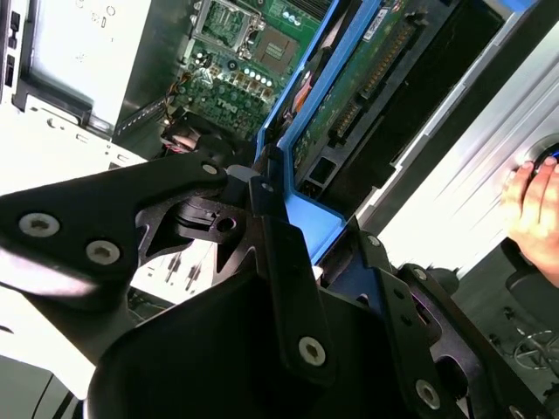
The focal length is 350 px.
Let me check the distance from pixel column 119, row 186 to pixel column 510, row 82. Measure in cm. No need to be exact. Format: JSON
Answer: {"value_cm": 48}
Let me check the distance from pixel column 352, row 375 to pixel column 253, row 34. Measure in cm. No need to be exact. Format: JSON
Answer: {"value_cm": 39}
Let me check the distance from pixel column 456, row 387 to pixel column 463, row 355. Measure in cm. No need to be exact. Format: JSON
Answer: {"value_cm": 1}
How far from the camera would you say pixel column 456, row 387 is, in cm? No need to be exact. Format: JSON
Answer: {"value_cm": 10}
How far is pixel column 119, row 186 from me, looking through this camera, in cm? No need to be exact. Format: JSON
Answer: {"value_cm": 8}
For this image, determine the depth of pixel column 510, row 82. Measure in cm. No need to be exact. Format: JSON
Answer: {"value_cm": 41}
